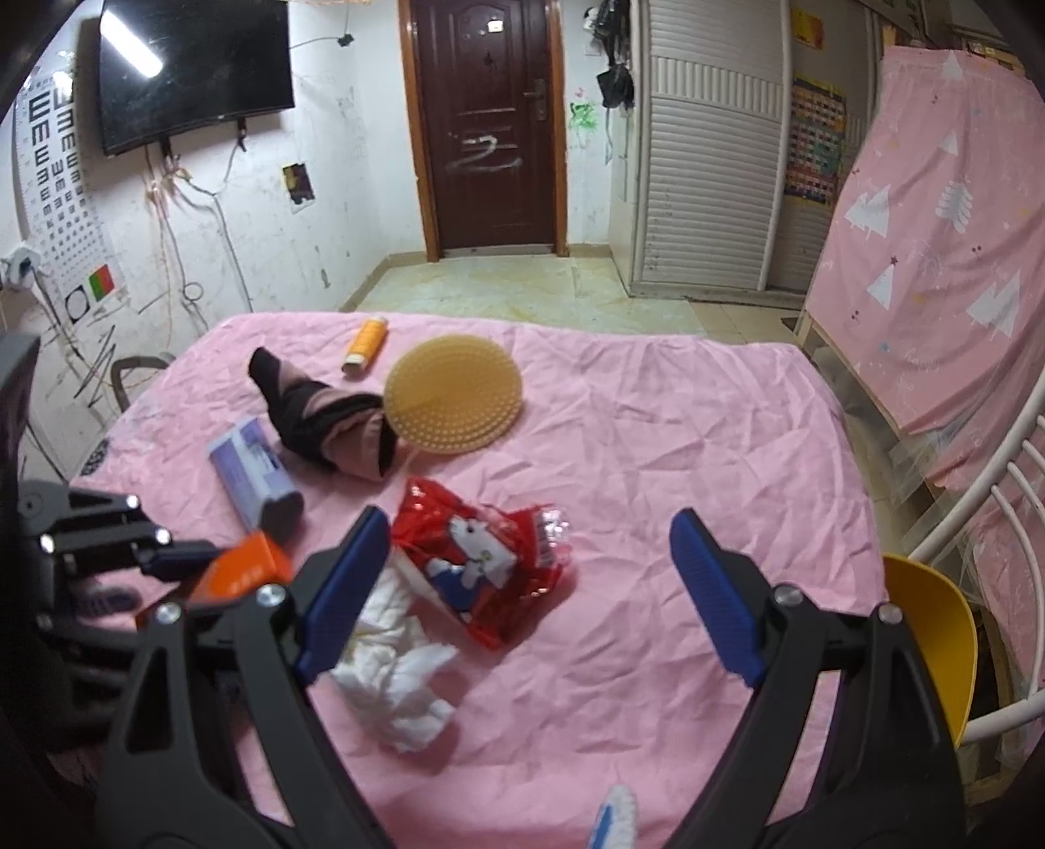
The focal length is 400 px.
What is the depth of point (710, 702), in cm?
10.5
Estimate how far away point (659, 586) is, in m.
0.14
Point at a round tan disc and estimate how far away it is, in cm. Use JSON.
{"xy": [455, 390], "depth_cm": 20.6}
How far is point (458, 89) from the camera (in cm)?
174.2
